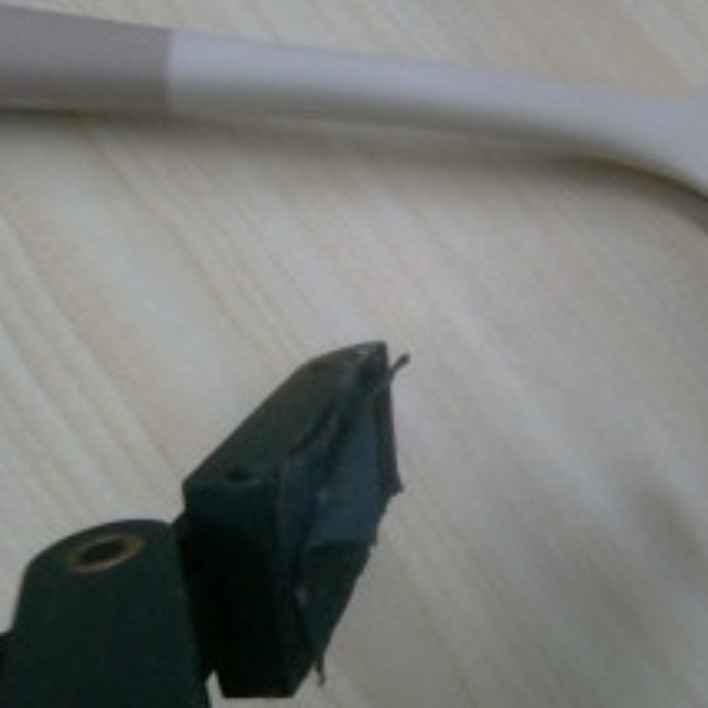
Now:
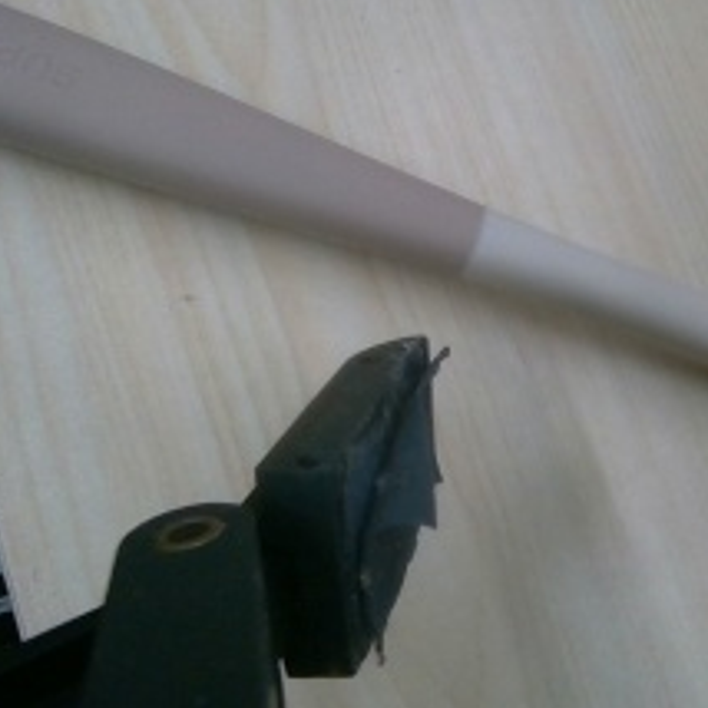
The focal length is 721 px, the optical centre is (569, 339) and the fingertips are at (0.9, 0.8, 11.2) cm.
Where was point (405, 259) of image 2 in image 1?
[109, 109]
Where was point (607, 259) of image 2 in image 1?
[333, 53]
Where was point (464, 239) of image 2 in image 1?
[156, 66]
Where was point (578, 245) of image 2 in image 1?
[295, 45]
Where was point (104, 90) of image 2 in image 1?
out of view
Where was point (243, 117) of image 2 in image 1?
out of view
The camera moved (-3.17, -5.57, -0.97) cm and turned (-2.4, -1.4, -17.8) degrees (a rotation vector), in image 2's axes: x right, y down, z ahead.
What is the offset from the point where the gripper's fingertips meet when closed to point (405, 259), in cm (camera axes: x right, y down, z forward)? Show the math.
Match in image 1: (109, 109)
Lens distortion: small
Corrected for the turn = (109, 109) rotated by (2.4, 1.4, 17.8) degrees = (222, -49)
Disparity in y = -49 - 259 = -308 px
Pixels from centre = -49 - 339 = -388 px
Depth = (focal length * move down - pixels from centre * move ahead) / disparity = (721 * (-5.57) - (-388) * (-0.97)) / (-308) = (-4015.97 - 376.36) / (-308) = -4392.33 / (-308) = 14.3 cm
Right of the camera = (x - centre x) * depth / focal length = (405 - 569) * 14.3 / 721 = -3.3 cm
Down from the camera = (y - centre y) * depth / focal length = (259 - 339) * 14.3 / 721 = -1.6 cm
From the fingertips = (right, down, depth) - fingertips = (-3.3, -1.6, 14.3) - (0.9, 0.8, 11.2) = (-4.2, -2.4, 3.1) cm
Between the fingers? no
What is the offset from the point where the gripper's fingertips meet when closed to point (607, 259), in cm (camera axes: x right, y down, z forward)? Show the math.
Match in image 1: (333, 53)
Lens distortion: small
Corrected for the turn = (333, 53) rotated by (2.4, 1.4, 17.8) degrees = (452, -37)
Disparity in y = -37 - 259 = -296 px
Pixels from centre = -37 - 339 = -376 px
Depth = (focal length * move down - pixels from centre * move ahead) / disparity = (721 * (-5.57) - (-376) * (-0.97)) / (-296) = (-4015.97 - 364.72) / (-296) = -4380.69 / (-296) = 14.8 cm
Right of the camera = (x - centre x) * depth / focal length = (607 - 569) * 14.8 / 721 = 0.8 cm
Down from the camera = (y - centre y) * depth / focal length = (259 - 339) * 14.8 / 721 = -1.6 cm
From the fingertips = (right, down, depth) - fingertips = (0.8, -1.6, 14.8) - (0.9, 0.8, 11.2) = (-0.1, -2.4, 3.6) cm
Between the fingers? no
